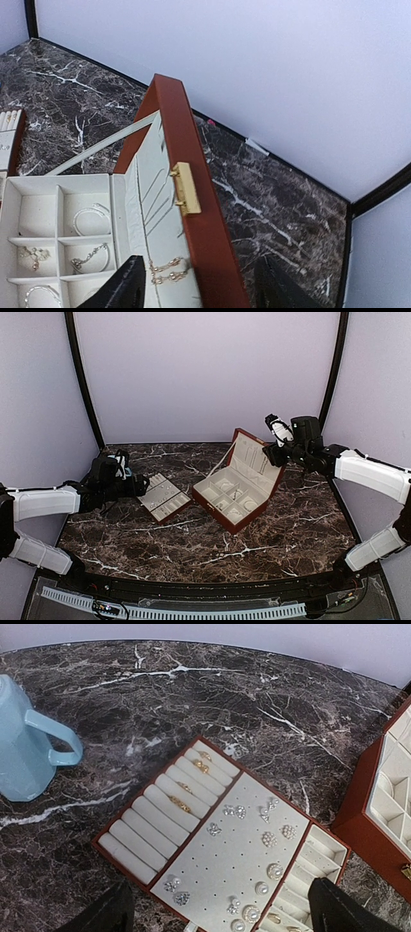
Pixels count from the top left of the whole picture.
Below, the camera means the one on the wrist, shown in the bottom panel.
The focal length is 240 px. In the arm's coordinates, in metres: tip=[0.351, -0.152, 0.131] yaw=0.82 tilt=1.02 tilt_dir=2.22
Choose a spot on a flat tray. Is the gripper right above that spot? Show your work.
Flat tray: pixel (216, 862)
Going straight down, the gripper lands at: (190, 901)
Offset right in the image ≈ 0.021 m
Offset up in the image ≈ 0.035 m
Image right, in the arm's axes = (cos(yaw), sin(yaw)) = (cos(0.82), sin(0.82)) = (0.682, 0.731)
Image up, in the arm's axes = (-sin(yaw), cos(yaw)) = (-0.731, 0.682)
Move = offset right × image right + offset up × image up = 0.021 × (0.682, 0.731) + 0.035 × (-0.731, 0.682) = (-0.011, 0.039) m
New position = tip + move = (0.351, -0.152) + (-0.011, 0.039) = (0.340, -0.113) m
Distance to move = √((-0.011)² + 0.039²) = 0.041 m
Lined up (within 0.02 m)? 0.041 ≥ 0.02, so no
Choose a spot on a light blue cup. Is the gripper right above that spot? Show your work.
Light blue cup: pixel (23, 746)
Going straight down, the gripper lands at: (190, 901)
Offset right in the image ≈ -0.154 m
Offset up in the image ≈ 0.095 m
Image right, in the arm's axes = (cos(yaw), sin(yaw)) = (cos(0.82), sin(0.82)) = (0.682, 0.731)
Image up, in the arm's axes = (-sin(yaw), cos(yaw)) = (-0.731, 0.682)
Move = offset right × image right + offset up × image up = -0.154 × (0.682, 0.731) + 0.095 × (-0.731, 0.682) = (-0.174, -0.048) m
New position = tip + move = (0.351, -0.152) + (-0.174, -0.048) = (0.177, -0.200) m
Distance to move = √((-0.174)² + (-0.048)²) = 0.180 m
Lined up (within 0.02 m)? 0.180 ≥ 0.02, so no
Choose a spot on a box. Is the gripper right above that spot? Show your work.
Box: pixel (370, 837)
Going straight down, the gripper lands at: (190, 901)
Offset right in the image ≈ 0.194 m
Offset up in the image ≈ 0.052 m
Image right, in the arm's axes = (cos(yaw), sin(yaw)) = (cos(0.82), sin(0.82)) = (0.682, 0.731)
Image up, in the arm's axes = (-sin(yaw), cos(yaw)) = (-0.731, 0.682)
Move = offset right × image right + offset up × image up = 0.194 × (0.682, 0.731) + 0.052 × (-0.731, 0.682) = (0.094, 0.177) m
New position = tip + move = (0.351, -0.152) + (0.094, 0.177) = (0.445, 0.025) m
Distance to move = √(0.094² + 0.177²) = 0.200 m
Lined up (within 0.02 m)? 0.200 ≥ 0.02, so no
